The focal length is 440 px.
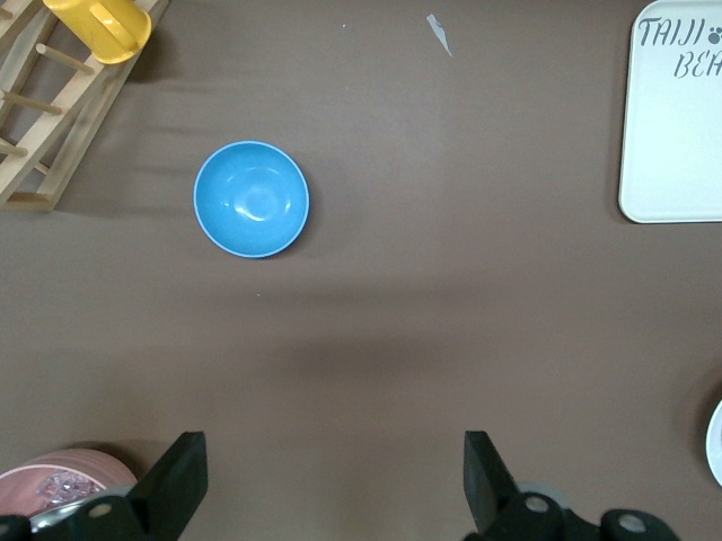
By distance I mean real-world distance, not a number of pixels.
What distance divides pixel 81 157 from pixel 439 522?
69.6 centimetres

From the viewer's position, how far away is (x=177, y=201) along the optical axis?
0.56m

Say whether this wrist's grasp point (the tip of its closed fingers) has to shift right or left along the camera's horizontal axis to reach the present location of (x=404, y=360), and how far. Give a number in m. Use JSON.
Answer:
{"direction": "right", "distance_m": 0.064}

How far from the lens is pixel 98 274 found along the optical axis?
0.57 m

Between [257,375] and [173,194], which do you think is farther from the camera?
[257,375]

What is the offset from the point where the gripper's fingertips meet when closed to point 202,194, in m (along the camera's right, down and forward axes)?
(-0.180, -0.157, 0.346)

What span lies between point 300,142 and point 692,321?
1.889 ft

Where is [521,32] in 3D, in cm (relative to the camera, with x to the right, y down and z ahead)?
(19.1, -29.6, 52.7)

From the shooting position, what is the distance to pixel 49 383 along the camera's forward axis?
59.5 cm

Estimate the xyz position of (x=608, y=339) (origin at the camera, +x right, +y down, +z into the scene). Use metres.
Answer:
(0.333, 0.088, 0.593)

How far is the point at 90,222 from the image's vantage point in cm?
55.9

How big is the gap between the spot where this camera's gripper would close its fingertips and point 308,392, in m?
0.45

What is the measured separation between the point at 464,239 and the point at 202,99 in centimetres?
37.2

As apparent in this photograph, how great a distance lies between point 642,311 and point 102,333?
2.395 feet

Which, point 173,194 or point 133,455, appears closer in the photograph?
point 173,194

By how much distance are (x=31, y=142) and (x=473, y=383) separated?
0.60 meters

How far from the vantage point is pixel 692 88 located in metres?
0.54

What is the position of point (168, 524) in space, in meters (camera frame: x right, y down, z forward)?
(-0.055, 0.070, 0.121)

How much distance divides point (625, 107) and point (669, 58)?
0.250 ft

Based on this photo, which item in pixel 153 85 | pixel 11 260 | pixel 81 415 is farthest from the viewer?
pixel 81 415

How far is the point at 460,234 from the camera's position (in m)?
0.57

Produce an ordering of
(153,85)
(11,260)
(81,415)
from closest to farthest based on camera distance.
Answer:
(153,85), (11,260), (81,415)

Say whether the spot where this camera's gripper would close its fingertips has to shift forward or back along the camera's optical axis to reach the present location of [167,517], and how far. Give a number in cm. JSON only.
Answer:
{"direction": "back", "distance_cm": 4.3}

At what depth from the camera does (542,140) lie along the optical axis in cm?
54.9

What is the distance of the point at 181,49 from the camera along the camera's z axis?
525 millimetres

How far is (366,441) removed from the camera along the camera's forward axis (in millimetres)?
613
